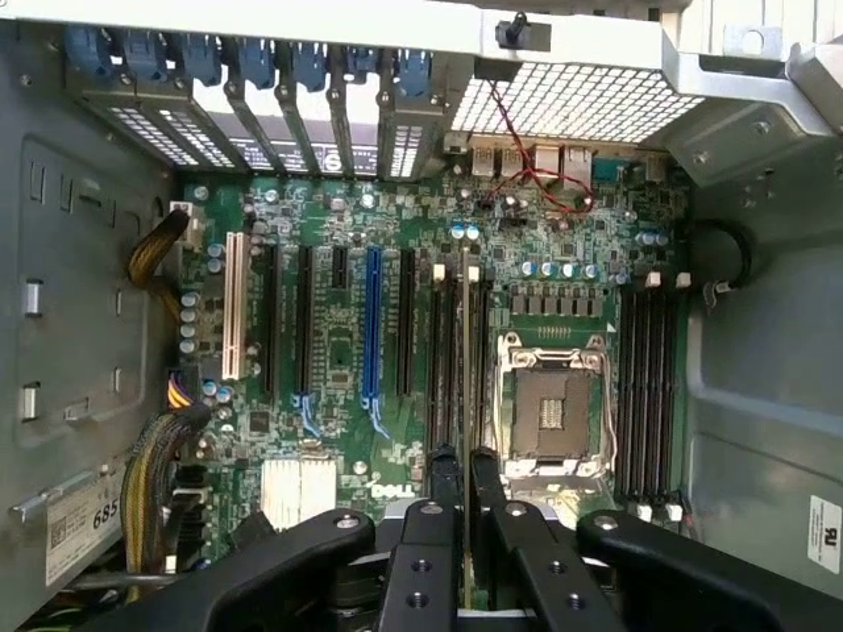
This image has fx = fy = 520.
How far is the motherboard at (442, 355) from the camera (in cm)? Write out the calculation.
Actual span ≈ 27.2 cm
Edges: (174, 369), (618, 347)
Span in the image = √((618 - 174)² + (369 - 347)²) = 445 px
Distance = focal length × actual span / span in the image = 520 × 27.2 / 445 = 31.8 cm
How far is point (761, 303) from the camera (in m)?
0.28
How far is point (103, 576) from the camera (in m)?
0.24
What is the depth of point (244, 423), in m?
0.32
